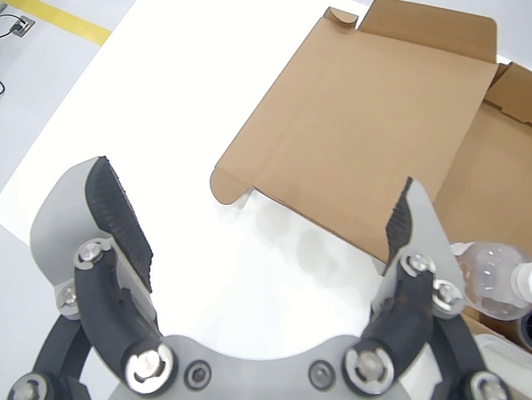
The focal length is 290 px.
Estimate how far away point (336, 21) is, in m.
0.470
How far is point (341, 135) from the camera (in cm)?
39.9
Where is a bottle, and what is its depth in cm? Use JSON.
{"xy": [505, 284], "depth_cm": 22.3}
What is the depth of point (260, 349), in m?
0.367
